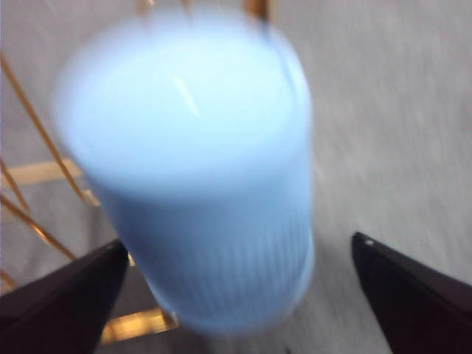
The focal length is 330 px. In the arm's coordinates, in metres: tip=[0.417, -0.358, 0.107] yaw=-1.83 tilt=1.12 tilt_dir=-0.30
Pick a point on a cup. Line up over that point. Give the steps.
Cup: pixel (200, 169)
Spot straight below the gripper: (241, 245)
Error right in the image ~ -0.014 m
Error up in the image ~ -0.017 m (as if seen from straight overhead; perspective puts the point's pixel above the landing spot)
Image right, in the arm's axes = (cos(yaw), sin(yaw)) = (cos(-1.83), sin(-1.83)) = (-0.256, -0.967)
Image up, in the arm's axes = (-sin(yaw), cos(yaw)) = (0.967, -0.256)
Move = error right * image right + error up * image up = -0.014 * (-0.256, -0.967) + (-0.017) * (0.967, -0.256) = (-0.013, 0.018) m
Goal = tip + move = (0.417, -0.358) + (-0.013, 0.018) = (0.404, -0.340) m
Length of the move = sqrt((-0.013)**2 + 0.018**2) = 0.022 m
Already lined up (within 0.02 m)? 0.022 >= 0.02, so no
